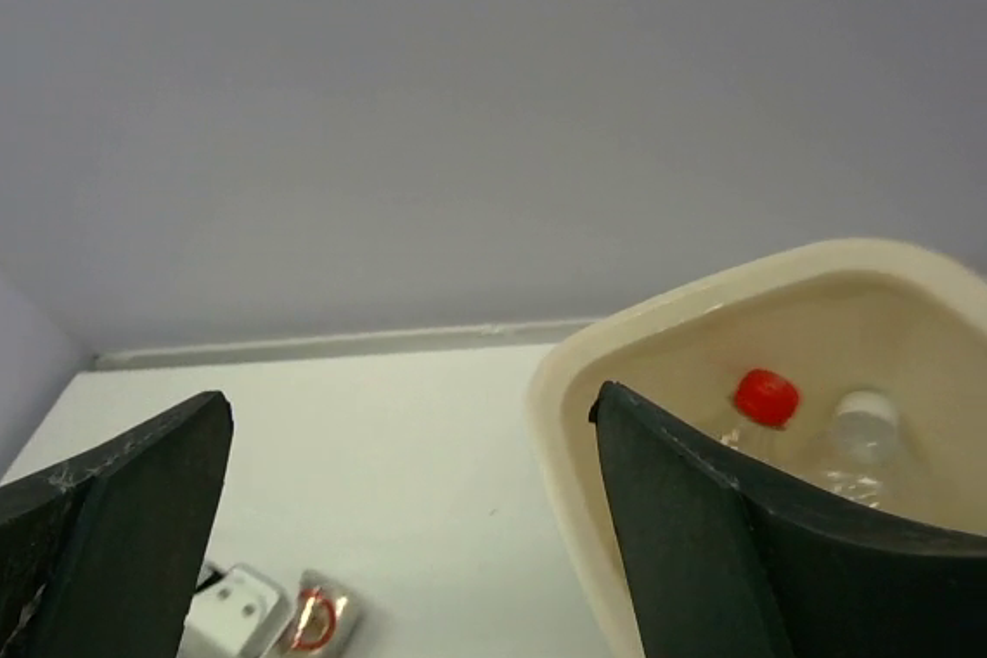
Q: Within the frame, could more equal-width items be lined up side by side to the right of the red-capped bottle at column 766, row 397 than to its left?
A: No
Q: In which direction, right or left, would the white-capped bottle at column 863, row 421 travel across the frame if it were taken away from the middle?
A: Right
